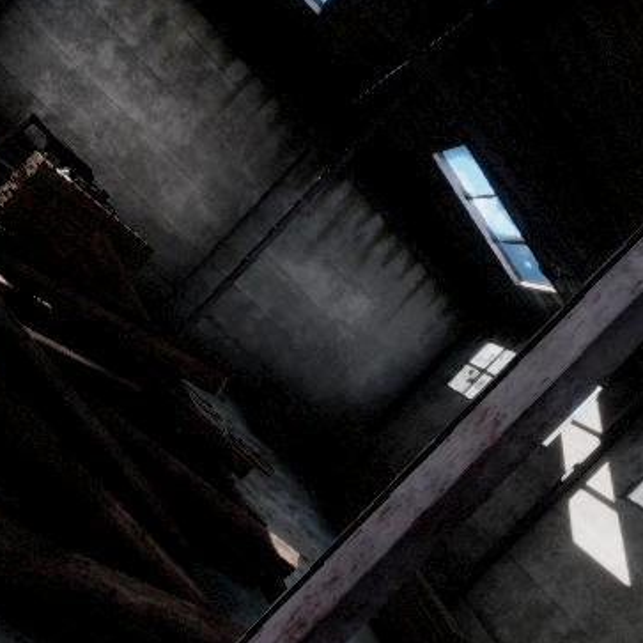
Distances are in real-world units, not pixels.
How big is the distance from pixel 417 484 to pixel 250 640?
778mm

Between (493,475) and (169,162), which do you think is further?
(169,162)

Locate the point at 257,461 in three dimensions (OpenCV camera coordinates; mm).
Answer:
(-1441, 3211, 12579)

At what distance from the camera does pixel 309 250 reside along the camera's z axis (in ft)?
58.7

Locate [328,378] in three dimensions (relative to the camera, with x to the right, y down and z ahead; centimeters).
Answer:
(24, 195, 1871)

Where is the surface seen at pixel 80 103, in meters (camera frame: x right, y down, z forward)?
(-6.49, -5.78, 15.90)

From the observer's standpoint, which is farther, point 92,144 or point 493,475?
point 92,144

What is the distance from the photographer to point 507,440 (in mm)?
1638

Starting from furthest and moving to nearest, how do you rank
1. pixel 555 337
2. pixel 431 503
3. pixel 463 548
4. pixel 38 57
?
pixel 38 57, pixel 463 548, pixel 555 337, pixel 431 503

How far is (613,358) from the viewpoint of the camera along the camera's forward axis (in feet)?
5.48

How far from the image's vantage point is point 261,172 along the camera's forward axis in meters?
17.2

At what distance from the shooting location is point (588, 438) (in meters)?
12.3

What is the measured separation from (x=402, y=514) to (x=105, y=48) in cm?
1719

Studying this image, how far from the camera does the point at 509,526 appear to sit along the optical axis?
1199cm

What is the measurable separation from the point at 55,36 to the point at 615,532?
17.5 m

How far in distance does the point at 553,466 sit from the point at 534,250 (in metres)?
5.20

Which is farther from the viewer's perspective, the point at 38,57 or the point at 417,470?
the point at 38,57

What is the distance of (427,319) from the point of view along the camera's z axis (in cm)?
1917

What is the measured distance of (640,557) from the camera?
9454mm

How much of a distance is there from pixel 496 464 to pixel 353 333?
17.0 meters

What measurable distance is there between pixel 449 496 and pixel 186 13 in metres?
17.4

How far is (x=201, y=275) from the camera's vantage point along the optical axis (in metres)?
17.3

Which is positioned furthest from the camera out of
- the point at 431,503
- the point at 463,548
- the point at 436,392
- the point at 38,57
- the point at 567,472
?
the point at 436,392
